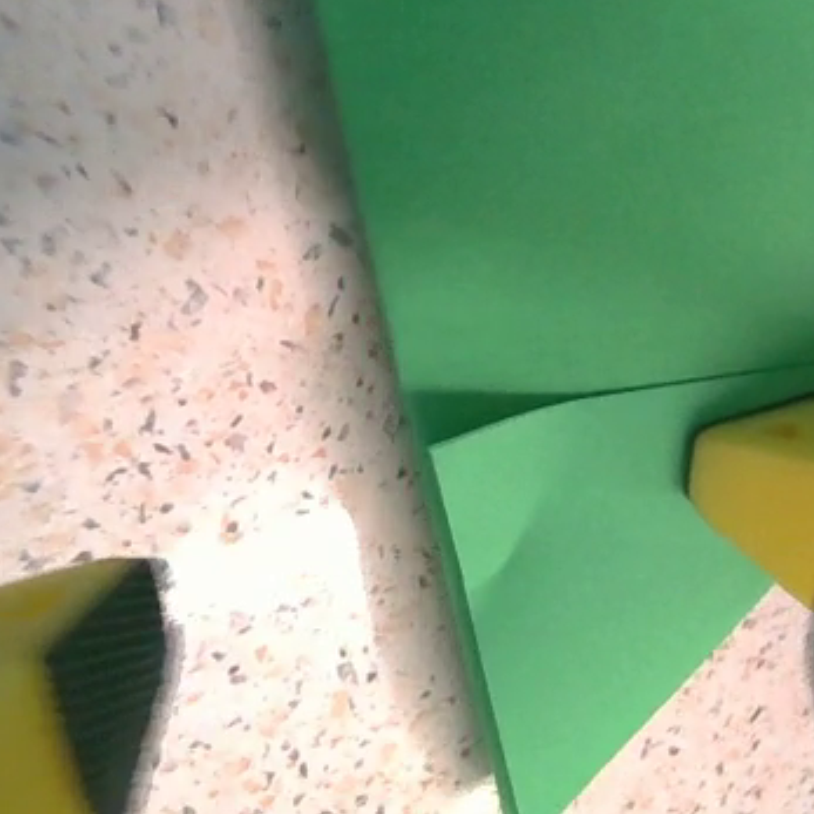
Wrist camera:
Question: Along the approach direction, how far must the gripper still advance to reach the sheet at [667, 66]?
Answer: 6.3 cm

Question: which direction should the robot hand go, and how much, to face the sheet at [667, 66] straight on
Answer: right: 2.5 cm / up: 4.0 cm

